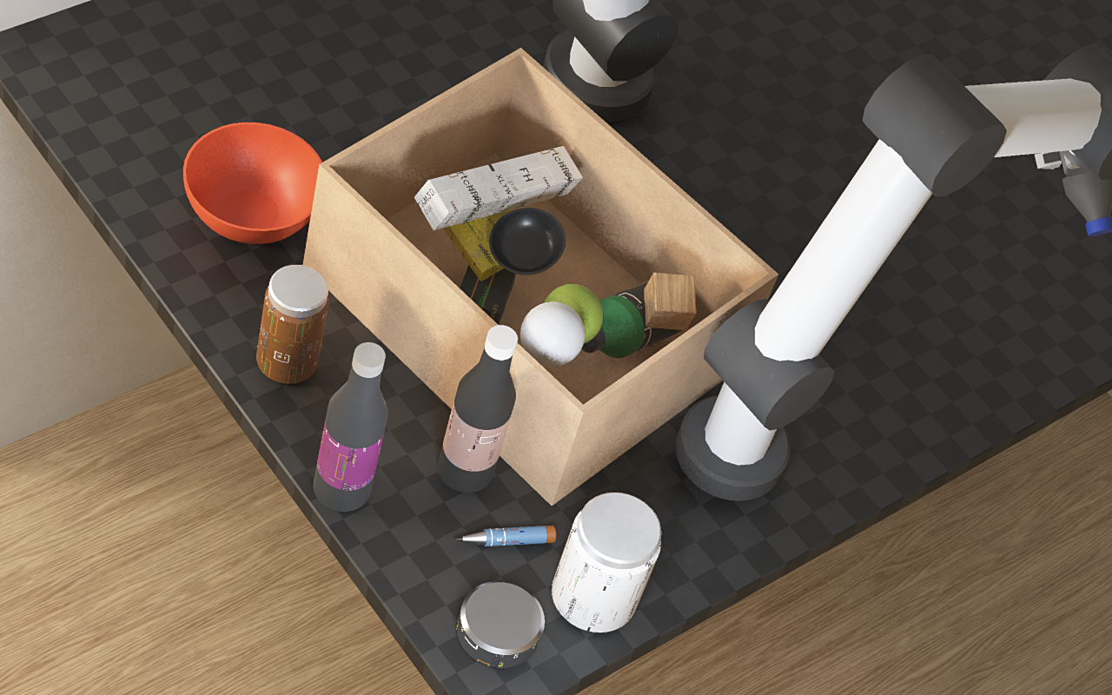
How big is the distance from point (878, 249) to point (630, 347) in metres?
0.35

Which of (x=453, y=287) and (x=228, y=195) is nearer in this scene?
(x=453, y=287)

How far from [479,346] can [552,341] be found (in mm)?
79

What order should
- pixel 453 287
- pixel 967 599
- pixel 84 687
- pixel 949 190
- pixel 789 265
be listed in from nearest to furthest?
1. pixel 949 190
2. pixel 453 287
3. pixel 789 265
4. pixel 84 687
5. pixel 967 599

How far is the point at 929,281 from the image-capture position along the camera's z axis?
2.77 m

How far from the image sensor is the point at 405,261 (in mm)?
2441

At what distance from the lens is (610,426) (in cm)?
243.3

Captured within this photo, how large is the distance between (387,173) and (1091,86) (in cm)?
76.7

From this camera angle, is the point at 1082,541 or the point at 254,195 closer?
the point at 254,195

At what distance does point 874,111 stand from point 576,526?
0.50 meters

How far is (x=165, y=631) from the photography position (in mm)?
3269

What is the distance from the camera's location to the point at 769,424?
7.883 ft

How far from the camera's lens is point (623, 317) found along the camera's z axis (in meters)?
2.52

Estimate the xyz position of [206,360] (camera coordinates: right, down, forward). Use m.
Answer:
(-0.372, 0.013, 2.501)

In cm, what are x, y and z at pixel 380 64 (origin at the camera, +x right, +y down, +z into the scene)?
(-20.9, -33.8, 280.9)

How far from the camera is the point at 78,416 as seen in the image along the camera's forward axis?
345.5cm

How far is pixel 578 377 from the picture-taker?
2.58 meters

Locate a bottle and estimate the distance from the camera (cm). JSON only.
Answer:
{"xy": [479, 416], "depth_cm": 235.4}

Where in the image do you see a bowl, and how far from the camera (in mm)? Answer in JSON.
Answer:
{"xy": [527, 241], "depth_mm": 2562}
